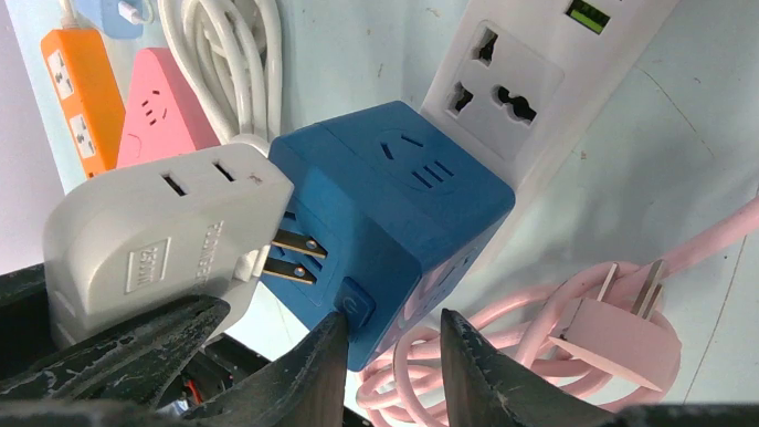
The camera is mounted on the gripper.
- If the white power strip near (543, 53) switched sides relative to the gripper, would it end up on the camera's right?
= no
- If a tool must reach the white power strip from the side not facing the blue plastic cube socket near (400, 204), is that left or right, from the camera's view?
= right
